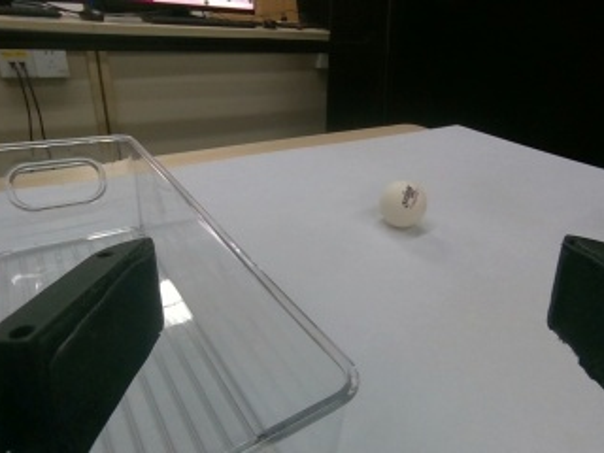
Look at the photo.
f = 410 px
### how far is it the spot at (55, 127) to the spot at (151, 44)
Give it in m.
0.42 m

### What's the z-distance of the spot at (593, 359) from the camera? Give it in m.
0.07 m

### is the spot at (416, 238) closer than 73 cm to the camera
yep

